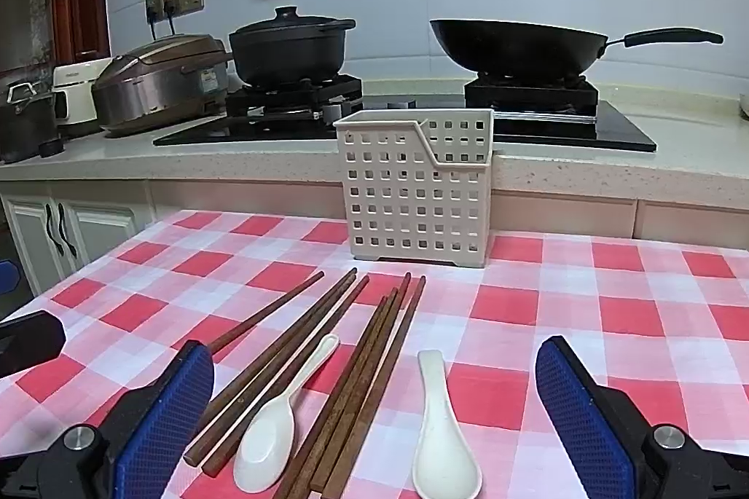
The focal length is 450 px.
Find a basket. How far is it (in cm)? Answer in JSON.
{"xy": [415, 170], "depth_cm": 42.1}
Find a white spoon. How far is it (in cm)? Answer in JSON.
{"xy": [265, 446], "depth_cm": 22.6}
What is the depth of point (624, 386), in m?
0.260
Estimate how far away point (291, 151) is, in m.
0.555
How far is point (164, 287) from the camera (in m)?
0.446
